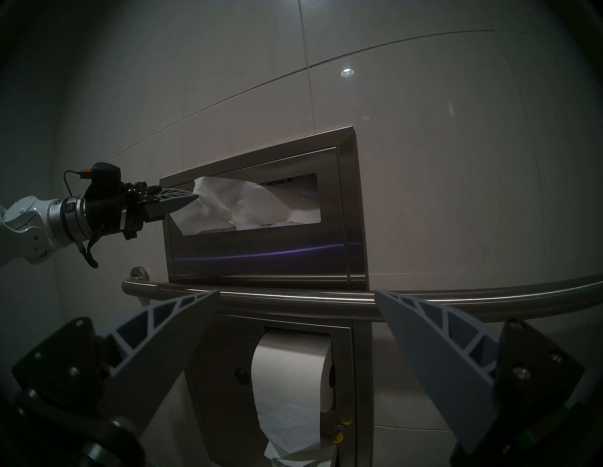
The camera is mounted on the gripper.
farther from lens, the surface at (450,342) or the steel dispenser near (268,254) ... The steel dispenser near (268,254)
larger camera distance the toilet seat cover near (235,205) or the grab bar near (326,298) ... The toilet seat cover
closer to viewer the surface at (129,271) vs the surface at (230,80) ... The surface at (230,80)
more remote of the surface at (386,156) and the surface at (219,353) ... The surface at (219,353)
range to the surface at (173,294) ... 407 millimeters
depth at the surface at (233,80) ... 411 millimeters
